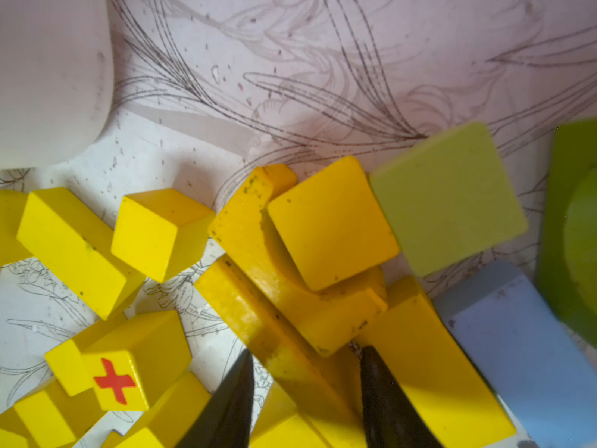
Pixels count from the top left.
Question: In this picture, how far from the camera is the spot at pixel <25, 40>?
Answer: About 75 mm.

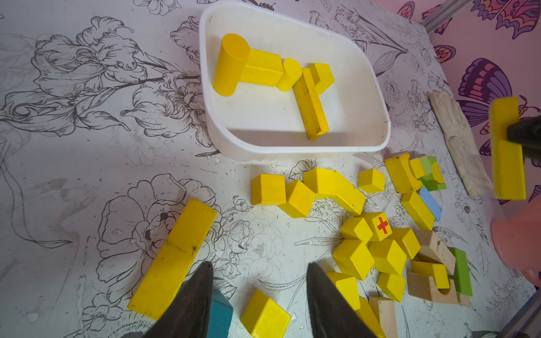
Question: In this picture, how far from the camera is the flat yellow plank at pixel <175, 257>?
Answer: About 164 mm.

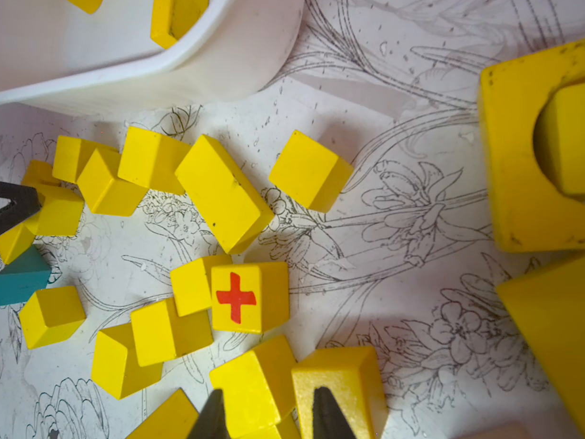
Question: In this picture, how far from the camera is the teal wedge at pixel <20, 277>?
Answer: About 243 mm.

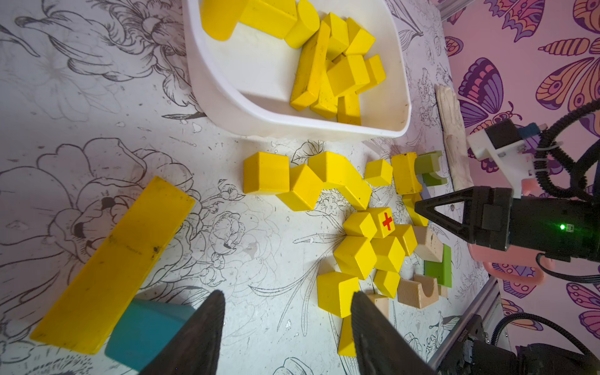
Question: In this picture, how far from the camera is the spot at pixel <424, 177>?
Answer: About 380 mm.

